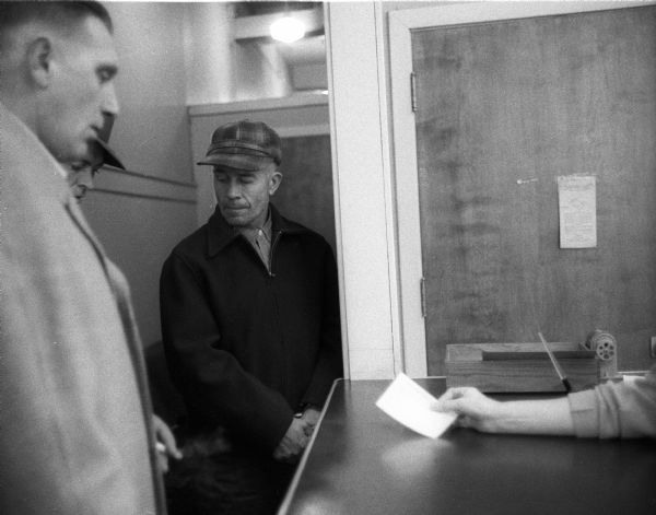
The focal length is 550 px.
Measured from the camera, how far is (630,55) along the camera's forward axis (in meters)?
1.91

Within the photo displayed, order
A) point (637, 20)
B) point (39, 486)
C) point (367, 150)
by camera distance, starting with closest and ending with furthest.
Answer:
point (39, 486) → point (367, 150) → point (637, 20)

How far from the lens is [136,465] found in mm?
661

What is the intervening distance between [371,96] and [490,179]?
2.84 ft

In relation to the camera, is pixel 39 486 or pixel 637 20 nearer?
pixel 39 486

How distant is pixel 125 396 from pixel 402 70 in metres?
1.75

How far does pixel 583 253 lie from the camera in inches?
79.7

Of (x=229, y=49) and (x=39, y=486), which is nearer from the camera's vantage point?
(x=39, y=486)

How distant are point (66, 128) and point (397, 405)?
2.56ft

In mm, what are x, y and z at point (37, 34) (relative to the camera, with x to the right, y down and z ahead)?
(-319, -245, 605)

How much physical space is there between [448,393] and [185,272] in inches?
23.0

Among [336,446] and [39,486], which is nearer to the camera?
[39,486]

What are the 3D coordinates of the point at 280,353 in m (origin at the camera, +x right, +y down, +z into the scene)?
(-0.09, 0.18, 1.00)

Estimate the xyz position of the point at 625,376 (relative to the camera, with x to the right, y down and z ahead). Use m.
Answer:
(0.79, 0.32, 1.46)

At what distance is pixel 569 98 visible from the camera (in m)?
1.98

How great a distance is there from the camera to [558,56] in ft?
6.50

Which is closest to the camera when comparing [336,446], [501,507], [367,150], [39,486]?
[39,486]

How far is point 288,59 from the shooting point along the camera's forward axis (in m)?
1.10

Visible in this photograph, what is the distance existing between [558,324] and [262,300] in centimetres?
144

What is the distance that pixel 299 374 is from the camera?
1083 millimetres

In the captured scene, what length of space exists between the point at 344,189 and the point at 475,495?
0.78 meters

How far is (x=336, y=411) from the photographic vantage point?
1.24 metres

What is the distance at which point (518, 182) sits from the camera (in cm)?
203
